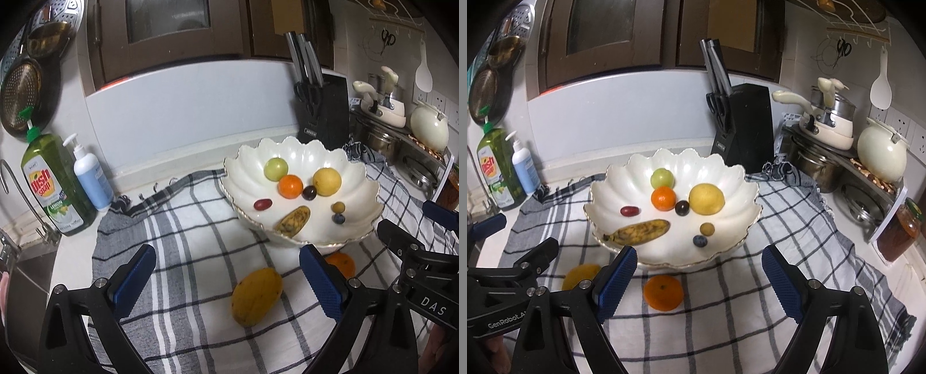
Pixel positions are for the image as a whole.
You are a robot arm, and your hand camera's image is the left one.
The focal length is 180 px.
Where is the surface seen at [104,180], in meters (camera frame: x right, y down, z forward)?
(-0.265, -0.033, 0.312)

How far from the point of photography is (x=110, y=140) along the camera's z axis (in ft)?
1.042

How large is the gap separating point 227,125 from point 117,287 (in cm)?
41.2

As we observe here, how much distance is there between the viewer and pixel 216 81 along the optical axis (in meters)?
0.332

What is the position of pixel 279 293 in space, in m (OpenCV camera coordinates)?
(0.058, 0.109, 0.170)

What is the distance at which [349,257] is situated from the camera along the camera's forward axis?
17.8cm

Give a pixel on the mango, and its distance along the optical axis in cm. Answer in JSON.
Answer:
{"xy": [256, 296], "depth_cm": 16.6}

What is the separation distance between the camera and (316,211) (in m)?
0.283

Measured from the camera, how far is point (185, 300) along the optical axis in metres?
0.194

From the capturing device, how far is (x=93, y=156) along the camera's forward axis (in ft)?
0.918

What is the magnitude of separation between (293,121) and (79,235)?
636 millimetres

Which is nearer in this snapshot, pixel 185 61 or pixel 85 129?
pixel 85 129

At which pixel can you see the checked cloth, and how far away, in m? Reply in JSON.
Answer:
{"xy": [183, 224], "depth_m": 0.295}

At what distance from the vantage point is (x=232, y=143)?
428mm

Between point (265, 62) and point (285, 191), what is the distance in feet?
1.044

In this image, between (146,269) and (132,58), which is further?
(132,58)

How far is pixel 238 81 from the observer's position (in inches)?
13.62

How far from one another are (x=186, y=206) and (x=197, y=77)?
10.72 inches

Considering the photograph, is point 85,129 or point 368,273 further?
point 85,129
